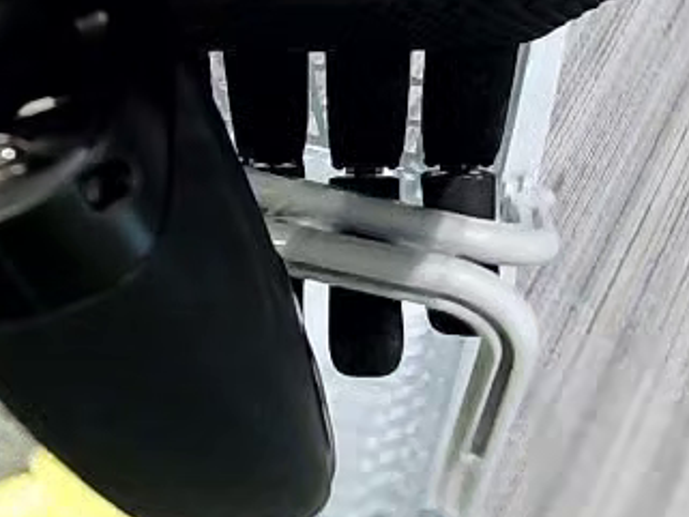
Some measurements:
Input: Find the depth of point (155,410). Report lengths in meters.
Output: Point (155,410) sits about 0.066 meters away.
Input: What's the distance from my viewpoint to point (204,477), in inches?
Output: The camera is 2.9 inches from point (204,477).
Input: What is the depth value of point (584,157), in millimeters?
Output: Around 771 millimeters.
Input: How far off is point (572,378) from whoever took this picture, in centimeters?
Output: It's about 67.5 centimeters away.
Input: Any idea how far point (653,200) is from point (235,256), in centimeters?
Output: Straight line: 79.8 centimeters.
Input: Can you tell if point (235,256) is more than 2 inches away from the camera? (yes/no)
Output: yes
